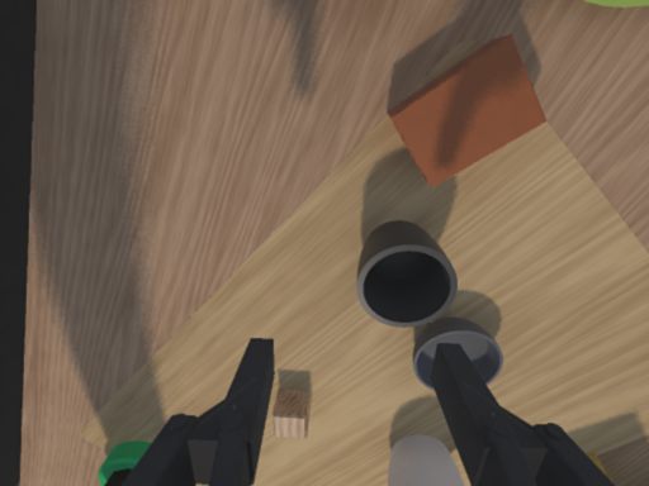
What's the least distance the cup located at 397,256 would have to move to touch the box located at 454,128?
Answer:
2.6 centimetres
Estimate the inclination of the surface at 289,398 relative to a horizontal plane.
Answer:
90 degrees
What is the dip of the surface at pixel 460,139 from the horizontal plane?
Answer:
0 degrees
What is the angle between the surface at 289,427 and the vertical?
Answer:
90 degrees
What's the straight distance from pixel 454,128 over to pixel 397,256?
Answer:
8.6 centimetres
